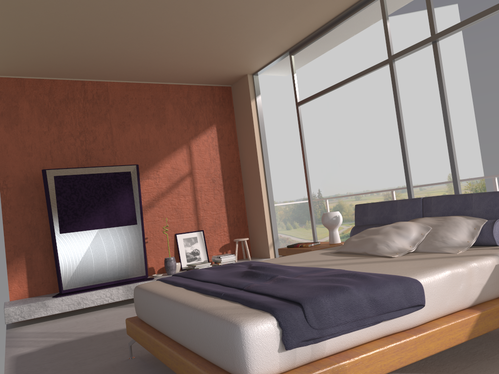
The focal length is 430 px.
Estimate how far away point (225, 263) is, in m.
6.413
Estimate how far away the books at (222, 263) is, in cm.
644.8
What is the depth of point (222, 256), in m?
6.441
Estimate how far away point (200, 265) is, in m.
6.264
